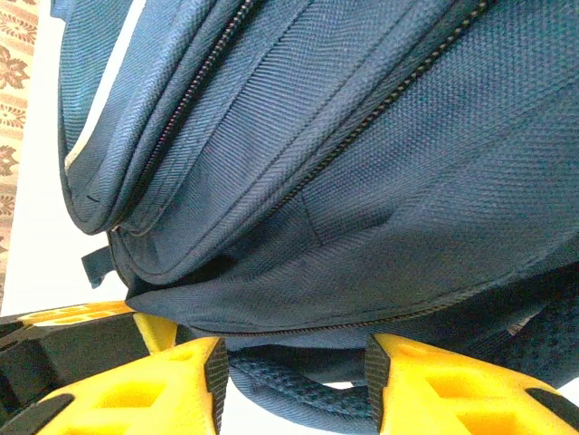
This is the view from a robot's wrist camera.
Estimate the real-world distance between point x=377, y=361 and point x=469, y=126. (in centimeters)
5.6 cm
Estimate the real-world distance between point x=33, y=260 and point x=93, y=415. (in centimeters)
49.0 cm
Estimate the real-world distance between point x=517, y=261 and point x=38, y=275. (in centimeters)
51.3 cm
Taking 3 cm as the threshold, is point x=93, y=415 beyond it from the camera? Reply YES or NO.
YES
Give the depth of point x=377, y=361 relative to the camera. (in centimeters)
8.4 cm
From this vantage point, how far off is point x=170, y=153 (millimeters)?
112 mm
